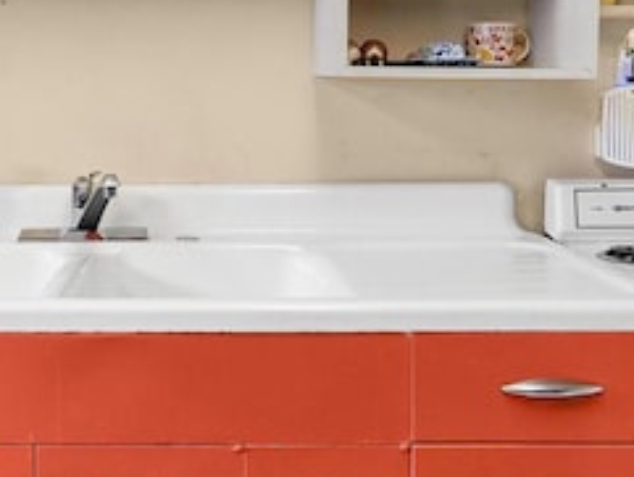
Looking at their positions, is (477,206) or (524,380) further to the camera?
(477,206)

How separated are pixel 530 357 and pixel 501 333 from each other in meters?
0.06

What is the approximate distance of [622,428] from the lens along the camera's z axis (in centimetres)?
158

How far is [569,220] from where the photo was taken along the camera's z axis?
7.20 feet

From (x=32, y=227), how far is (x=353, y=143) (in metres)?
0.74

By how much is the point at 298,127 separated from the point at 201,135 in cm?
22

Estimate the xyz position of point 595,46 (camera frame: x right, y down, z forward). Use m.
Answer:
(0.54, -0.38, 1.95)

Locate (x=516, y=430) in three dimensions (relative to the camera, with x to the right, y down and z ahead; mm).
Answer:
(303, 291, 1572)

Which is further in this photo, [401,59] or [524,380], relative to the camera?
[401,59]

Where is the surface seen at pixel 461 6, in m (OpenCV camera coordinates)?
(0.32, -0.52, 2.23)

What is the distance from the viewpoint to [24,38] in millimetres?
2151

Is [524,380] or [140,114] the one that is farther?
[140,114]

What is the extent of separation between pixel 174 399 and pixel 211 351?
0.30ft

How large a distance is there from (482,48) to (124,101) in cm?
79

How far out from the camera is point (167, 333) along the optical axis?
1.51 meters

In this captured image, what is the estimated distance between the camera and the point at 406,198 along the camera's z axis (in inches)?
87.6

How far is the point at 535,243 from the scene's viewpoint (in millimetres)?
2168

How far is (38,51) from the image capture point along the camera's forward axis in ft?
7.08

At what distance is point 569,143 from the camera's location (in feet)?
7.53

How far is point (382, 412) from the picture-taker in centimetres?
155

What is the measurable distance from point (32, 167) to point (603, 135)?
50.2 inches
